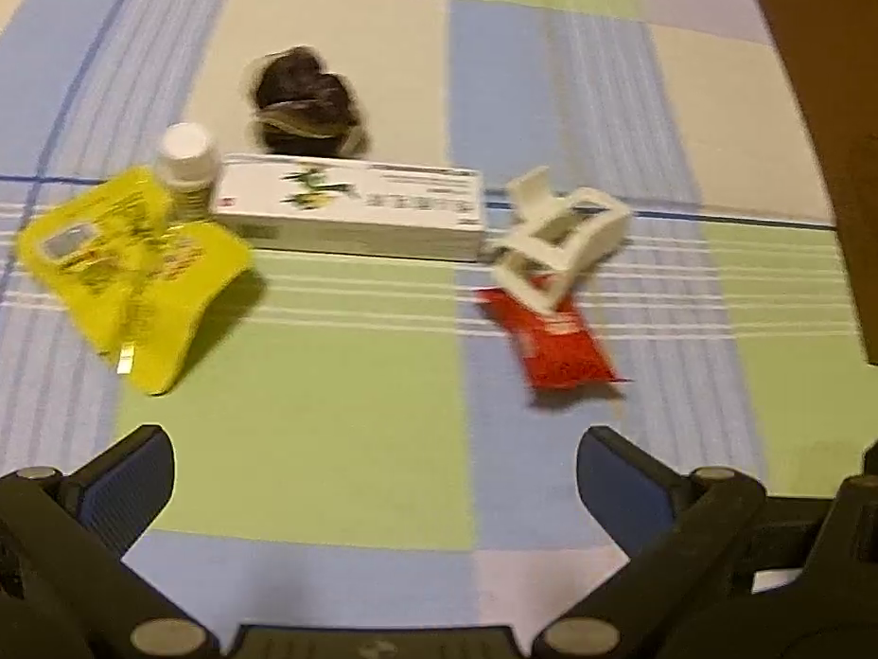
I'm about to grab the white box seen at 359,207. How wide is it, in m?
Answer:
0.045
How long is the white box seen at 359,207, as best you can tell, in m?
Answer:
0.125
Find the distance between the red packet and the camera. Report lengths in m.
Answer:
0.289
